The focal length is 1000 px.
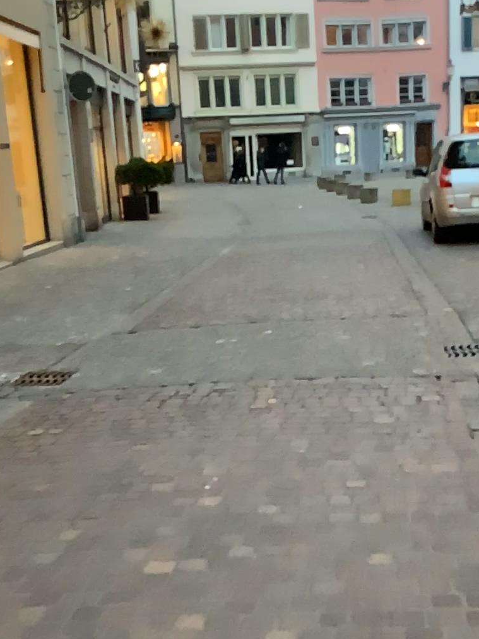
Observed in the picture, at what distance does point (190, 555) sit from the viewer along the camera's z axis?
11.1ft

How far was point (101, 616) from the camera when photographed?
2.95m

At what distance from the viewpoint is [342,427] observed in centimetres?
484

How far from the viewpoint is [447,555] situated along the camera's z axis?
3.23 metres

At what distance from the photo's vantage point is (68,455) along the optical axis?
185 inches

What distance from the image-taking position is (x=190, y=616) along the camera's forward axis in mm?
2910

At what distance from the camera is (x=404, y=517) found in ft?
11.8
